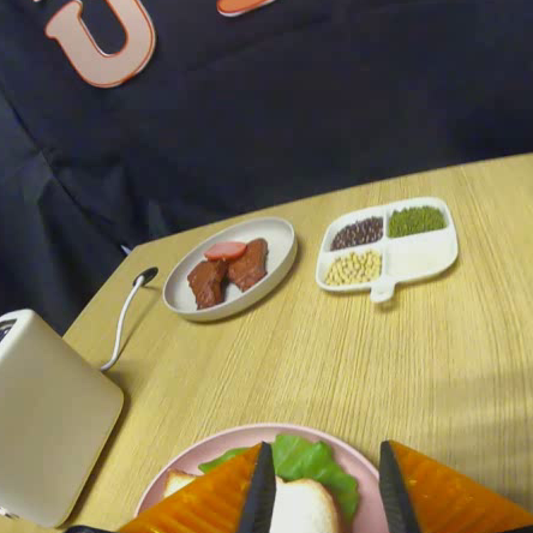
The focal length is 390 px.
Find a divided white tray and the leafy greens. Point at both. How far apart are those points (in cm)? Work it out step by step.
Divided white tray: at (388, 249), depth ≈ 42.2 cm
Leafy greens: at (312, 463), depth ≈ 23.4 cm
Gap in the image plane ≈ 19.6 cm
Depth gap = 42.2 − 23.4 = 18.8 cm
Distance = √(gap in the image plane² + depth gap²) = √(19.6² + 18.8²) = 27.2 cm
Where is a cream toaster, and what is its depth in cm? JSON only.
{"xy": [18, 417], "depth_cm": 24.9}
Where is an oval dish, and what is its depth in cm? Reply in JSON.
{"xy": [232, 269], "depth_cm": 50.7}
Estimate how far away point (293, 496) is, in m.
0.21
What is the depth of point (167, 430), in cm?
33.6
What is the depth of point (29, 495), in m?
0.23
